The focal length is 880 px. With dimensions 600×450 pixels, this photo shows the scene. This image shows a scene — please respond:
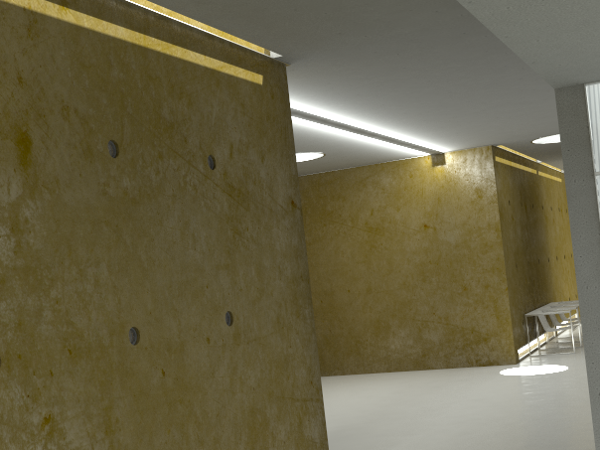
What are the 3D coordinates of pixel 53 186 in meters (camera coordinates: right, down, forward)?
(-1.18, -0.18, 4.30)

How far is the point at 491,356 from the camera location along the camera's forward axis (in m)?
13.1

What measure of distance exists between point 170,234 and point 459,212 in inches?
345

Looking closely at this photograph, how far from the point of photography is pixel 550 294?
639 inches

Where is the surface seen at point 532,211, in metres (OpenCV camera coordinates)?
(4.16, -0.25, 15.55)

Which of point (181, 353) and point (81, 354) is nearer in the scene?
point (81, 354)

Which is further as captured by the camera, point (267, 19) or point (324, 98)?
point (324, 98)

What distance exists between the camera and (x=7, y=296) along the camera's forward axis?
12.9ft

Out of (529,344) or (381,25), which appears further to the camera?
(529,344)

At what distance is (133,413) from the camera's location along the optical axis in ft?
15.1

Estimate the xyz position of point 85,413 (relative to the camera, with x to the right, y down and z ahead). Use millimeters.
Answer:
(-1033, 913, 4283)

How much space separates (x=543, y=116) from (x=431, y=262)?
3.39 metres

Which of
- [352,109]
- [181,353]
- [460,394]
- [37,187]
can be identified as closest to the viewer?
[37,187]

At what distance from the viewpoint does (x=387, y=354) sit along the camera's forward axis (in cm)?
1377

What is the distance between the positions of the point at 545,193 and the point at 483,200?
14.4 ft

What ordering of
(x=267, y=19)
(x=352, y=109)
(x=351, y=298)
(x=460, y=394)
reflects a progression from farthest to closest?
(x=351, y=298), (x=460, y=394), (x=352, y=109), (x=267, y=19)

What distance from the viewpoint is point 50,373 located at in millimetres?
4103

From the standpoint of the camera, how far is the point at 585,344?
564cm

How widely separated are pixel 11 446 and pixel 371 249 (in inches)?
408

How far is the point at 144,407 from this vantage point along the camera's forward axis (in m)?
4.70

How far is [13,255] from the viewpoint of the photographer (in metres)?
4.00

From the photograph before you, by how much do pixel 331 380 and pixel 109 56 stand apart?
946cm

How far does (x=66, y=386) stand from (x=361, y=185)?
33.2 ft
